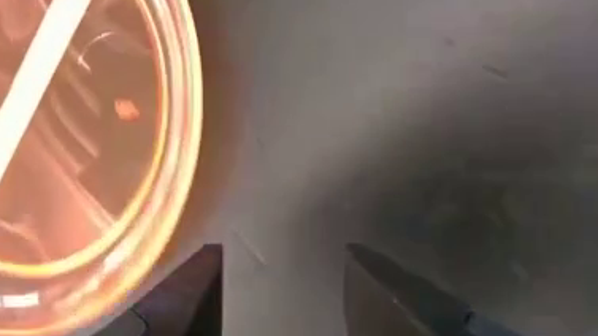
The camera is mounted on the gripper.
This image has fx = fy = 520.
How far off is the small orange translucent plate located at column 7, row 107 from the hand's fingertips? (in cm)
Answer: 12.3 cm
